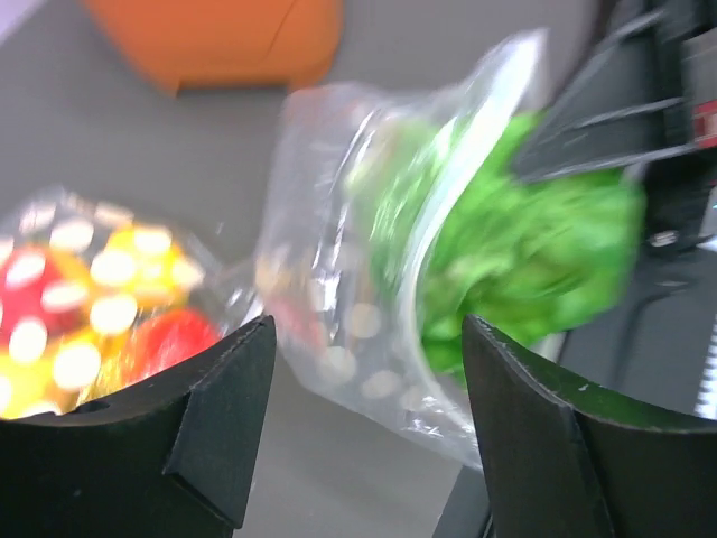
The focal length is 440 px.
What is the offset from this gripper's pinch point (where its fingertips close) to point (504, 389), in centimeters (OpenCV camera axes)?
(3.2, 0.9, -4.8)

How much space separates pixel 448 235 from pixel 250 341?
107 mm

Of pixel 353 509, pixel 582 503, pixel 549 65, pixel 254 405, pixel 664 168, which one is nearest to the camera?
pixel 582 503

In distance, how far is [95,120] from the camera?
49.0 cm

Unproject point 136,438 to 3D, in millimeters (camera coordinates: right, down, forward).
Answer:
(-33, 24, 62)

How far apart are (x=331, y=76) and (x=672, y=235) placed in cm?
38.8

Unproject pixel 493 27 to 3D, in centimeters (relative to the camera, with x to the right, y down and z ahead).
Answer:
(15.3, -28.6, 51.3)

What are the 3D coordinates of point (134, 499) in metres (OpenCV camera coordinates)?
(-0.034, 0.035, 0.065)

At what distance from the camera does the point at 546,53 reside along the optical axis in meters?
0.497

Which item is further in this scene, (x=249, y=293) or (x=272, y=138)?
(x=272, y=138)

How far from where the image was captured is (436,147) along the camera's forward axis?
0.637ft

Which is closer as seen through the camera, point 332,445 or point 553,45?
point 332,445

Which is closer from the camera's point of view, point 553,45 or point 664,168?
point 664,168

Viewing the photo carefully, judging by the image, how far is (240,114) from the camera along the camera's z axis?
48.5 cm

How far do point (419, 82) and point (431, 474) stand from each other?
15.79 inches

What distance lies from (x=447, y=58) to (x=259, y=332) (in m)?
0.471

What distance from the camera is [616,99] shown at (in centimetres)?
21.1

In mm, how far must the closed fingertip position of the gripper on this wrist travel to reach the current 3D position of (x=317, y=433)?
252

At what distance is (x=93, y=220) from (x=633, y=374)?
1.538 feet

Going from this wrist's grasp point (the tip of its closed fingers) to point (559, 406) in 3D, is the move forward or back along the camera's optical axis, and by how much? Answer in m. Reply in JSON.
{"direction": "back", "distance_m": 0.070}

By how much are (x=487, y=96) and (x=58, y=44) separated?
0.583m

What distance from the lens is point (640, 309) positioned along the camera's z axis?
38.8cm

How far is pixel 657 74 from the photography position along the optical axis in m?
0.205

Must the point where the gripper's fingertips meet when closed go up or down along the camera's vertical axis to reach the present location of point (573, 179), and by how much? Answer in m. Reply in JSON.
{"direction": "up", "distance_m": 0.065}

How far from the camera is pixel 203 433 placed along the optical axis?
8.7 cm

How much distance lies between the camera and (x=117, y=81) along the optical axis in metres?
0.509

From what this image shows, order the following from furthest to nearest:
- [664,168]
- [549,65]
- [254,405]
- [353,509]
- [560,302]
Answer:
[549,65] > [664,168] > [353,509] > [560,302] > [254,405]
